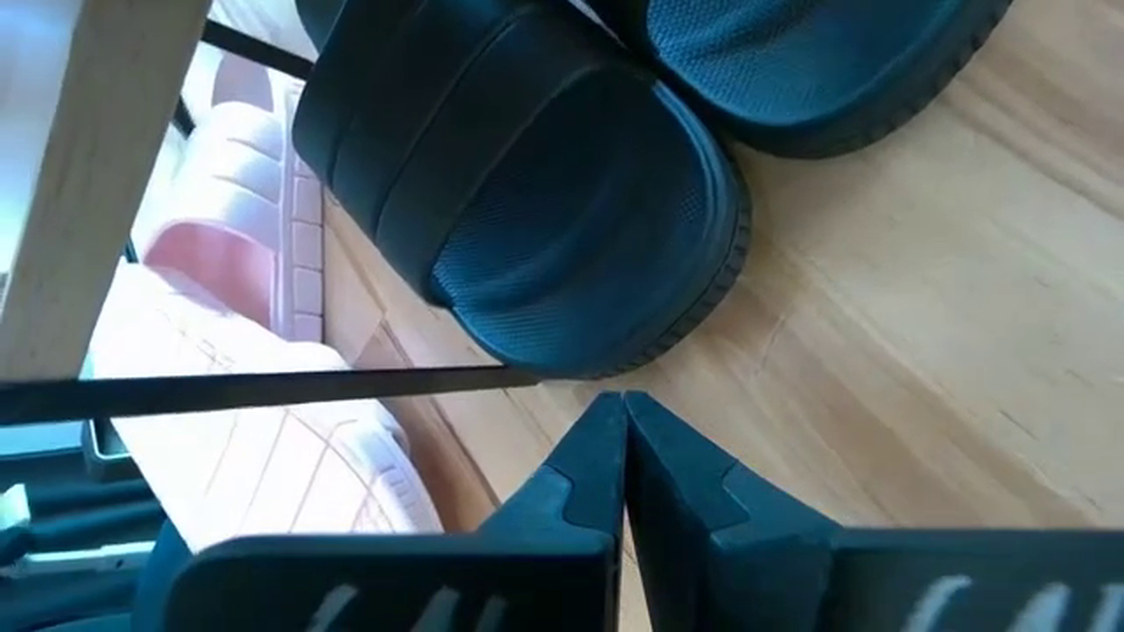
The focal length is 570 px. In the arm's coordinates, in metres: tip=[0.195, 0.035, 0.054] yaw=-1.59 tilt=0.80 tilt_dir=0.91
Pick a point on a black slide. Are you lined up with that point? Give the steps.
Black slide: pixel (529, 195)
Going straight down, the gripper lands at: (762, 401)
Error right in the image ~ -0.048 m
Error up in the image ~ 0.057 m
Image right, in the arm's axes = (cos(yaw), sin(yaw)) = (cos(-1.59), sin(-1.59)) = (-0.019, -1.000)
Image up, in the arm's axes = (-sin(yaw), cos(yaw)) = (1.000, -0.019)
Move = error right * image right + error up * image up = -0.048 * (-0.019, -1.000) + 0.057 * (1.000, -0.019) = (0.058, 0.047) m
Target = tip + move = (0.195, 0.035) + (0.058, 0.047) = (0.253, 0.082) m
Length of the move = sqrt(0.058**2 + 0.047**2) = 0.075 m
Lined up (within 0.02 m)? 0.075 >= 0.02, so no
